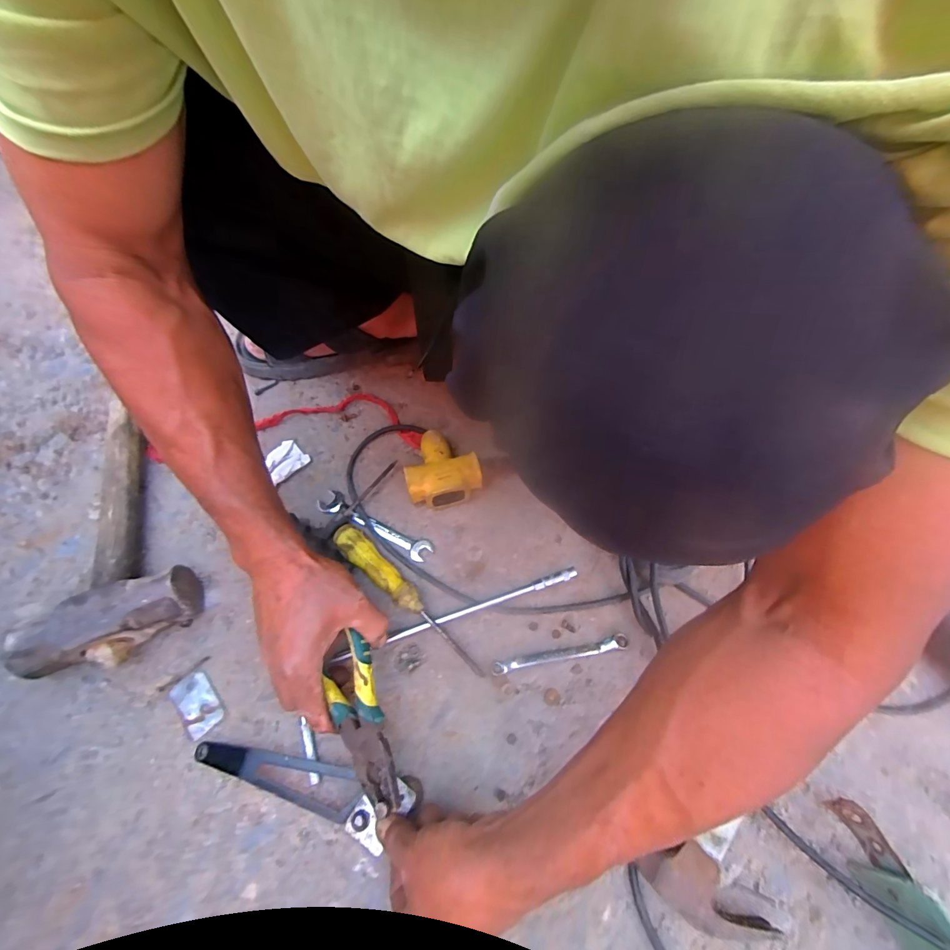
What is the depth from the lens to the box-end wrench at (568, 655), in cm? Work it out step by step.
Edges: (492, 671), (627, 639)
Physical size across the line of sight ≈ 13.6 cm
Apparent size = √((627 - 492)² + (671 - 639)²) = 139 px
Focal length ≈ 430 px
Distance = focal length × physical size / apparent size = 430 × 13.6 / 139 = 42.1 cm
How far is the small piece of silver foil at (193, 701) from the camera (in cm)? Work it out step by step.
Edges: (184, 677), (211, 731)
Physical size across the line of sight ≈ 5.5 cm
Apparent size = √((211 - 184)² + (731 - 677)²) = 60 px
Distance = focal length × physical size / apparent size = 430 × 5.5 / 60 = 39.4 cm
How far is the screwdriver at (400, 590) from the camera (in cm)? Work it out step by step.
Edges: (337, 528), (484, 676)
Physical size across the line of sight ≈ 20.7 cm
Apparent size = √((484 - 337)² + (676 - 528)²) = 209 px
Distance = focal length × physical size / apparent size = 430 × 20.7 / 209 = 42.6 cm
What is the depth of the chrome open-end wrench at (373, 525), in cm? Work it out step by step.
Edges: (325, 499), (427, 554)
Physical size across the line of sight ≈ 12.8 cm
Apparent size = √((427 - 325)² + (554 - 499)²) = 116 px
Distance = focal length × physical size / apparent size = 430 × 12.8 / 116 = 47.4 cm
